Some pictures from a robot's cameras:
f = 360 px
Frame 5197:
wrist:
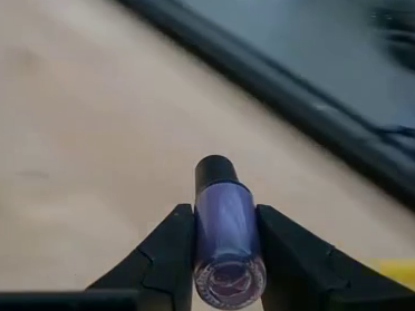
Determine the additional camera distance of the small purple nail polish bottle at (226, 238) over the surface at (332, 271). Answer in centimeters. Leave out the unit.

2

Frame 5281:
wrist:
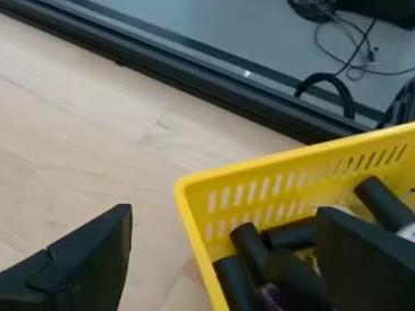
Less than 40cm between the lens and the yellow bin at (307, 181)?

Yep

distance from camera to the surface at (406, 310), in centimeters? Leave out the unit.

7

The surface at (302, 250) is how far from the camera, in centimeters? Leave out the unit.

20

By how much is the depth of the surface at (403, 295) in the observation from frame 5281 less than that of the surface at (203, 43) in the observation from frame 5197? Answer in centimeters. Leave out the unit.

28

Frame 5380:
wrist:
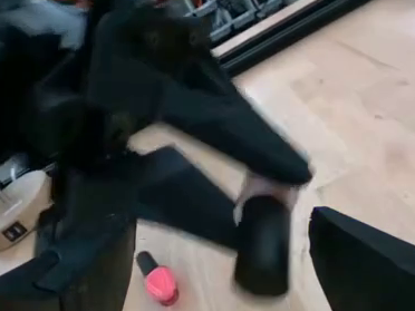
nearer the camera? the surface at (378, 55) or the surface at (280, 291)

surface at (280, 291)

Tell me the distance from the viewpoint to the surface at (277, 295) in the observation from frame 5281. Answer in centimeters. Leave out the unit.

17

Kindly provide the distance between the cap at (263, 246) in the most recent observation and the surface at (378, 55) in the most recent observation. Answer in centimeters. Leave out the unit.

40

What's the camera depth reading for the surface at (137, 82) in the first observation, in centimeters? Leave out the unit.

32

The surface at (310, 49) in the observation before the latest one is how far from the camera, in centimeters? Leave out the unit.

182

